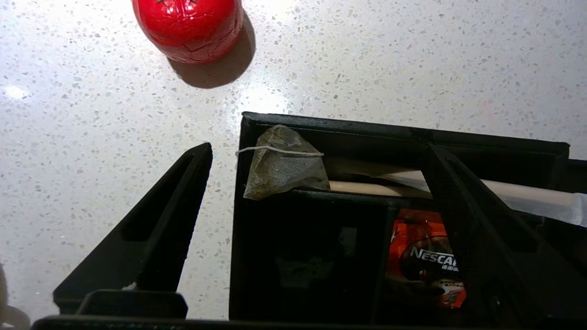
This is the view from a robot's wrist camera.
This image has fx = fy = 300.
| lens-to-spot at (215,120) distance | 9.5 inches. |
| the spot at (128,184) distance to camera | 9.5 inches. |
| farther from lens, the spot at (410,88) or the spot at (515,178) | The spot at (410,88). |
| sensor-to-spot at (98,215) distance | 9.5 inches. |
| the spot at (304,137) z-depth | 6.1 inches. |
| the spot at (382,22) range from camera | 9.6 inches. |
